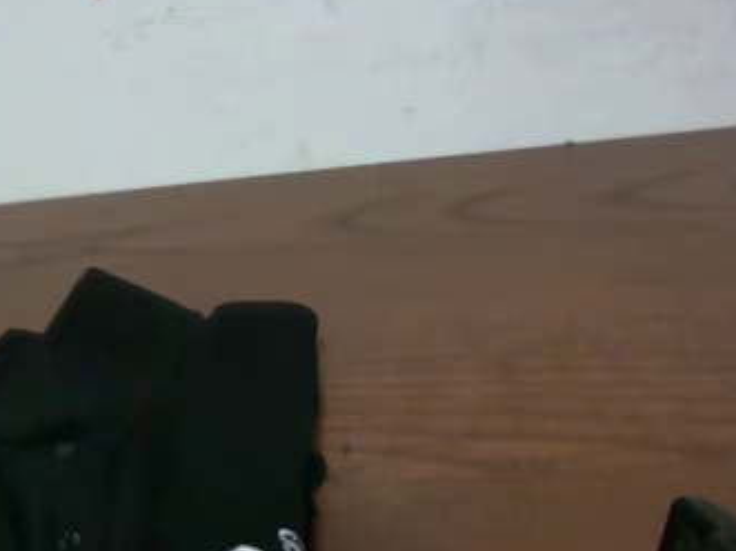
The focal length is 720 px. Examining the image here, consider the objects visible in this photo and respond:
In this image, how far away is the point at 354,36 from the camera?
0.57 meters

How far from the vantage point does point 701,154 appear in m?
0.57

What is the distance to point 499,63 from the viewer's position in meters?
0.58

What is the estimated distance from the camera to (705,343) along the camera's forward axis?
382 millimetres

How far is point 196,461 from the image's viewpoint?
0.940ft

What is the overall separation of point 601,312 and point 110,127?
42.2 centimetres

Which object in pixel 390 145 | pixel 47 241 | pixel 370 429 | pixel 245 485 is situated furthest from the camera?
pixel 390 145

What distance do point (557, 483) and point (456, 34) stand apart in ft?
1.23

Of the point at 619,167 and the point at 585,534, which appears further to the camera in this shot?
the point at 619,167

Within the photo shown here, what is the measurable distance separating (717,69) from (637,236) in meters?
0.20

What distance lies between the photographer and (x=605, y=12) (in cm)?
56.1

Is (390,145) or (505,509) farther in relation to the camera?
(390,145)

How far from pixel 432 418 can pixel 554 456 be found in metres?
0.06

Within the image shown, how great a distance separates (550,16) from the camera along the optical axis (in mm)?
561

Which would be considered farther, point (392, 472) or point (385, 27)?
point (385, 27)

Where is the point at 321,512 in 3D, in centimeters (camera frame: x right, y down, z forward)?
(-2.1, 10.2, 30.8)

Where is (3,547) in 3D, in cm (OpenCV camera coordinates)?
(-13.2, 9.9, 24.7)

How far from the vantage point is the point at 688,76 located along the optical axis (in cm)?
58.7

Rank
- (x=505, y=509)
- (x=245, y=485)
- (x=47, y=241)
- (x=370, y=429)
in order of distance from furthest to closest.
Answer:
(x=47, y=241), (x=370, y=429), (x=505, y=509), (x=245, y=485)

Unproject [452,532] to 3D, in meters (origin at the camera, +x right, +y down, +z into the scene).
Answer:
(0.033, 0.104, 0.295)

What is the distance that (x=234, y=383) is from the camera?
329 millimetres

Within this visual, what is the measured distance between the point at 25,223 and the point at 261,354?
35.7 centimetres

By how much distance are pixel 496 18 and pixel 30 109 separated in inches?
15.33
